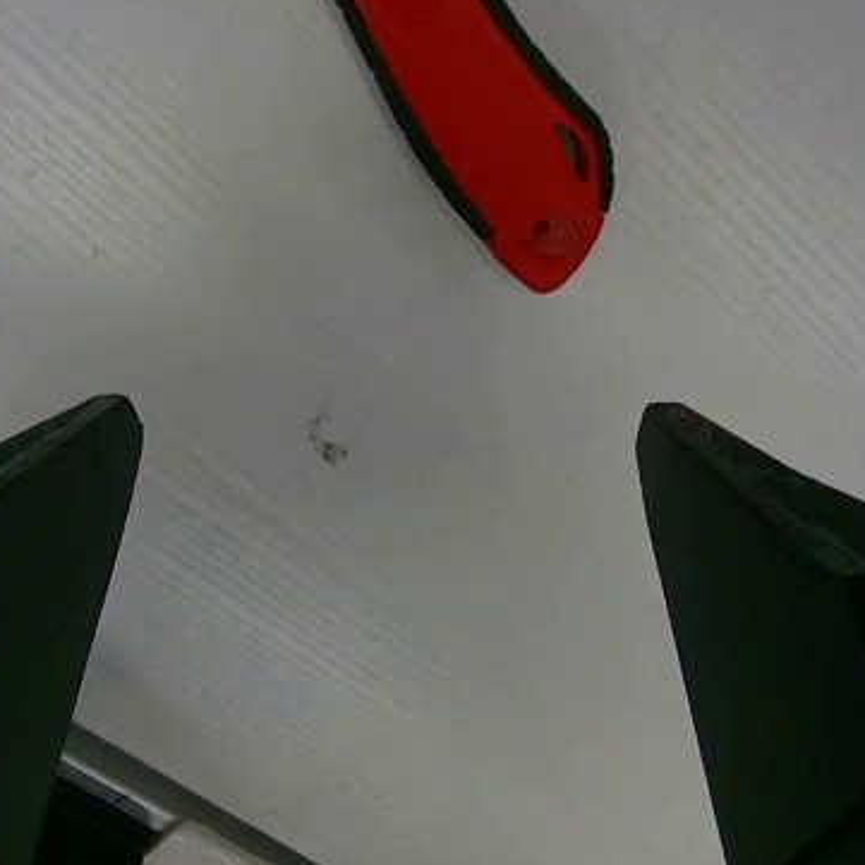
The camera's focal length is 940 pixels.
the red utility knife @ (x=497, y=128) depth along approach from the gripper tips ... 8.4 cm.
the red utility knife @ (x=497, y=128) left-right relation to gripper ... Right.
